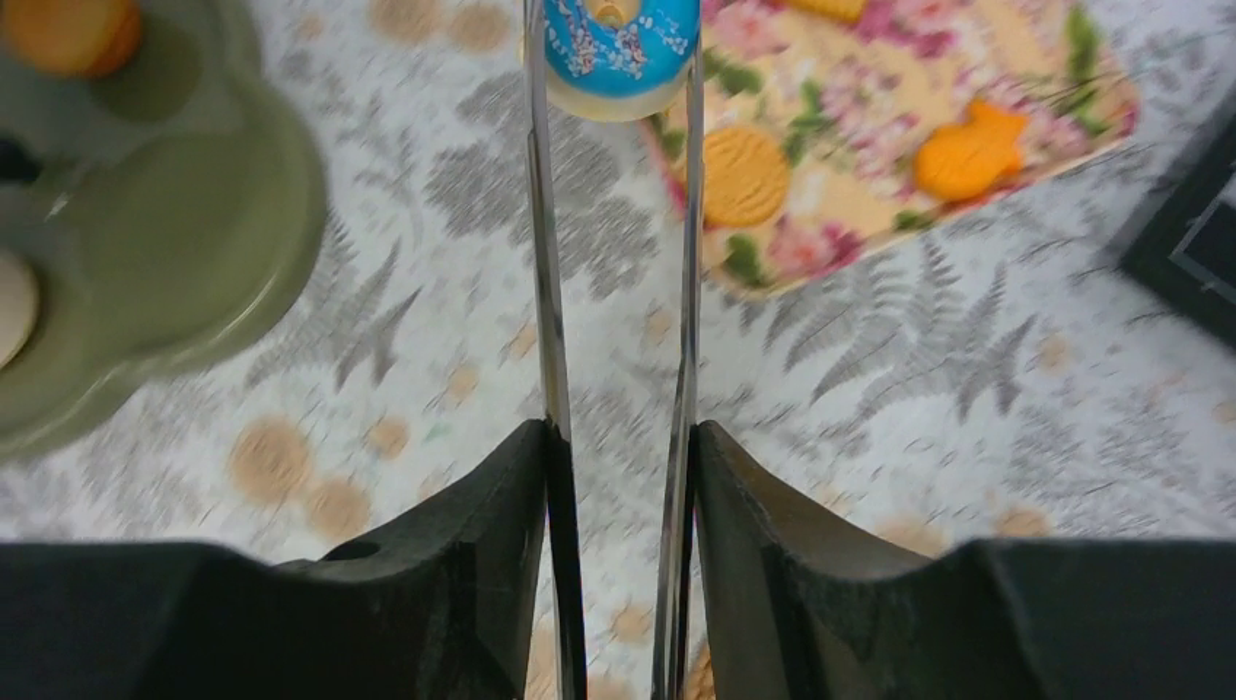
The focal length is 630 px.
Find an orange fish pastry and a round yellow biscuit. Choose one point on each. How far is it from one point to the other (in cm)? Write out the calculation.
Orange fish pastry: pixel (967, 156), depth ≈ 27.8 cm
Round yellow biscuit: pixel (744, 159), depth ≈ 29.0 cm
Gap across the image ≈ 9.7 cm
Depth gap = 29.0 − 27.8 = 1.2 cm
Total distance = √(gap across the image² + depth gap²) = √(9.7² + 1.2²) = 9.8 cm
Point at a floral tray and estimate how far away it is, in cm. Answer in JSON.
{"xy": [847, 88], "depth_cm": 30.3}
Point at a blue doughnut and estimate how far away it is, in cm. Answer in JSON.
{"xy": [615, 61], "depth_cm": 19.2}
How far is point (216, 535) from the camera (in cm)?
28.8
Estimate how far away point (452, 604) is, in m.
0.07
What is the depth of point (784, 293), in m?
0.29
